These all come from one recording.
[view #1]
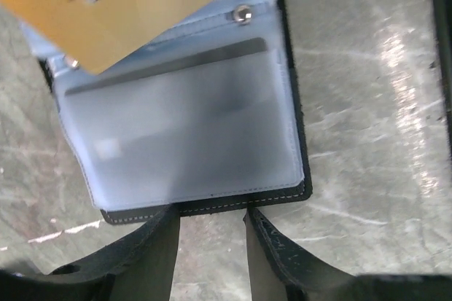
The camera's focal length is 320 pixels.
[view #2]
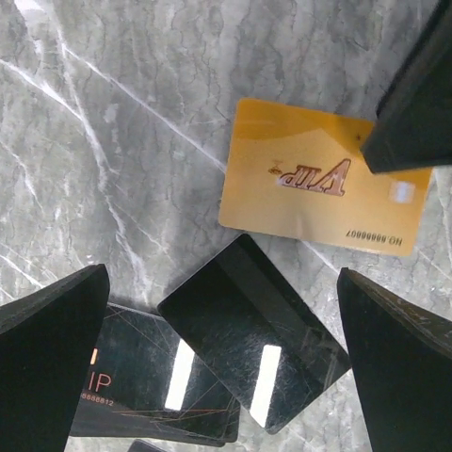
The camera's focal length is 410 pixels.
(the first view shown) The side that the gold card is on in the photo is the left.
